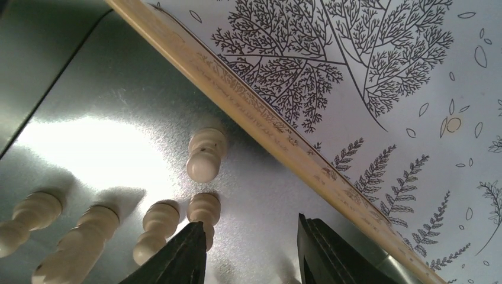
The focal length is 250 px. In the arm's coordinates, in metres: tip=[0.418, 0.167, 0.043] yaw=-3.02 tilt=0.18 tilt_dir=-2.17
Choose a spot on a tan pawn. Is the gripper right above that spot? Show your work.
Tan pawn: at (37, 211)
Going straight down, the gripper lands at: (250, 194)
Error right in the picture ≈ -0.091 m
Error up in the picture ≈ 0.003 m
Picture right, in the arm's axes = (cos(yaw), sin(yaw)) = (cos(-3.02), sin(-3.02)) = (-0.993, -0.121)
Picture up, in the arm's axes = (-sin(yaw), cos(yaw)) = (0.121, -0.993)
Move = error right · picture right + error up · picture up = -0.091 · (-0.993, -0.121) + 0.003 · (0.121, -0.993) = (0.091, 0.008) m
Goal = tip + move = (0.418, 0.167) + (0.091, 0.008) = (0.509, 0.175) m
Length of the move = √(0.091² + 0.008²) = 0.091 m
Lined up (within 0.02 m)? 0.091 ≥ 0.02, so no
